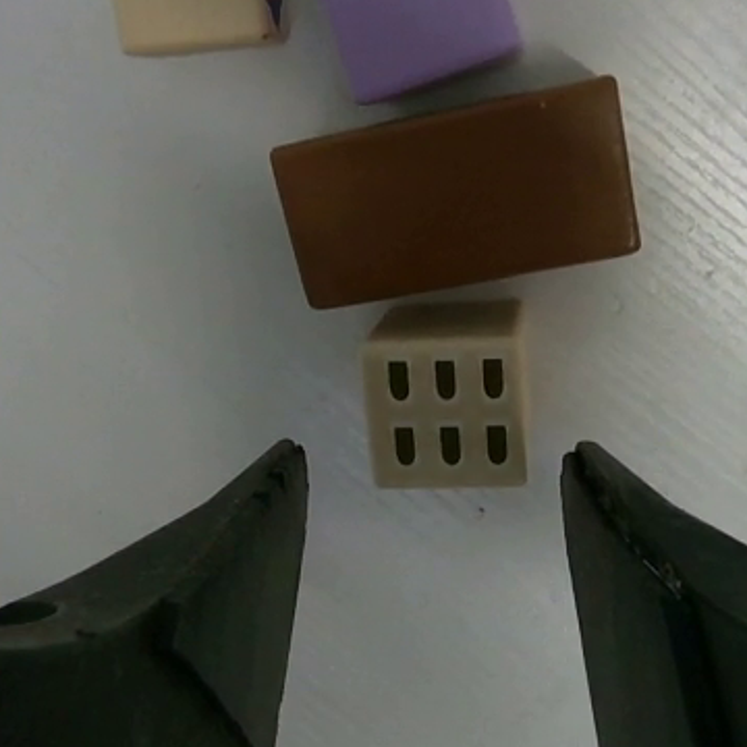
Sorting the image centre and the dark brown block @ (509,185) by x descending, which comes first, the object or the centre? the object
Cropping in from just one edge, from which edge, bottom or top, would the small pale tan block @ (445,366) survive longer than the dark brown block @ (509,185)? top
